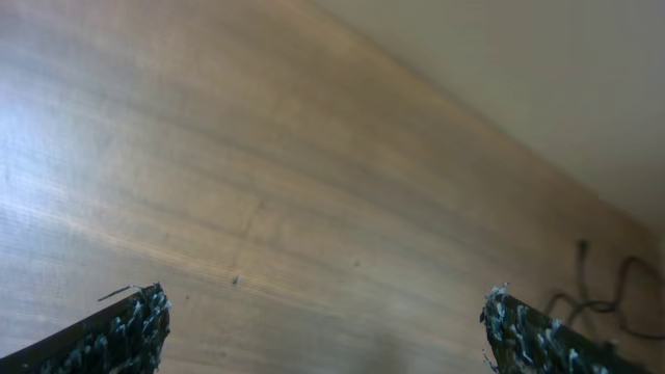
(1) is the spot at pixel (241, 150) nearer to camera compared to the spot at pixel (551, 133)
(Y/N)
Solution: Y
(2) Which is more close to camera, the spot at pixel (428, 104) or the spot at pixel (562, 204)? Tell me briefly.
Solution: The spot at pixel (428, 104) is nearer the lens.
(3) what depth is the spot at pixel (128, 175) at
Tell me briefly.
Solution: Approximately 34.0 cm.
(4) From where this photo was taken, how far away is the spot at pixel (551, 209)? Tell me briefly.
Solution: I'd estimate 64.1 cm.
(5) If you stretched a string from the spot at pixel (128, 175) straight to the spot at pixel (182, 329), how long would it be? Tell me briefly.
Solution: Roughly 16.6 cm.
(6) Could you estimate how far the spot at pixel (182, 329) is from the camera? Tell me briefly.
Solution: Approximately 33.7 cm.
